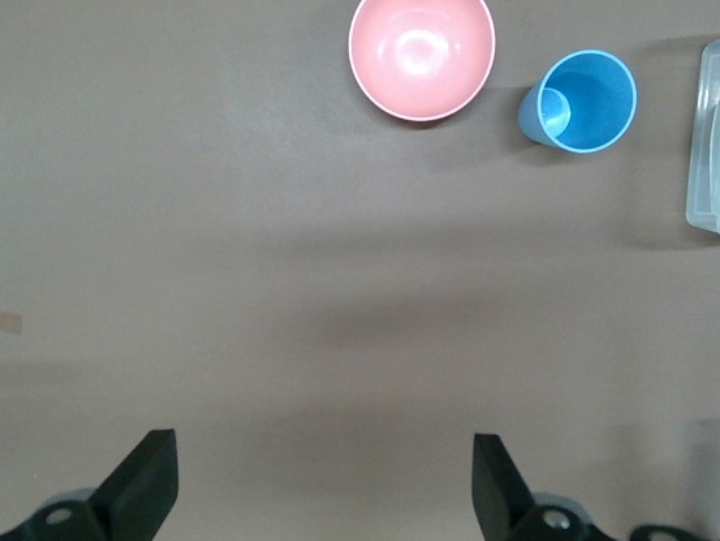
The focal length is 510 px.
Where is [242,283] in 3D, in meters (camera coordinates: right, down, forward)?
(-0.129, 0.014, 0.558)

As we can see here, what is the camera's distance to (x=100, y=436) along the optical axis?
59.9cm

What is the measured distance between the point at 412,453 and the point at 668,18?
0.540 metres

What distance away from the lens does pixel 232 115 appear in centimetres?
52.3

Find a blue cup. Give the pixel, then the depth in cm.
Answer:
(583,102), 48.3 cm

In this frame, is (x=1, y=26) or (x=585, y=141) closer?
(x=585, y=141)

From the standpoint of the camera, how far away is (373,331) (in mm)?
567

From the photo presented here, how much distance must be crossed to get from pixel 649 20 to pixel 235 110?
0.431 meters

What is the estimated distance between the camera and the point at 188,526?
62.1cm

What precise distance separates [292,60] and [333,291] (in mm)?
246

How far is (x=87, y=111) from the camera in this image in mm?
525

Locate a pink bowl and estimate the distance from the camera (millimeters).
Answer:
(419, 41), 493 millimeters

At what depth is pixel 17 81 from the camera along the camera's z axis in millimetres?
520

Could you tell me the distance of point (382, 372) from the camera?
0.576 metres

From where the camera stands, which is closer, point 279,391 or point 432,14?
point 432,14

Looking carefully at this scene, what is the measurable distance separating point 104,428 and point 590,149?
0.601 meters

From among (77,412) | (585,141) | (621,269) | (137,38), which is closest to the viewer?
(585,141)

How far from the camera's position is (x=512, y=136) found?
20.56 inches

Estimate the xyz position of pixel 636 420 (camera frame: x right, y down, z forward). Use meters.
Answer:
(0.321, 0.174, 0.582)
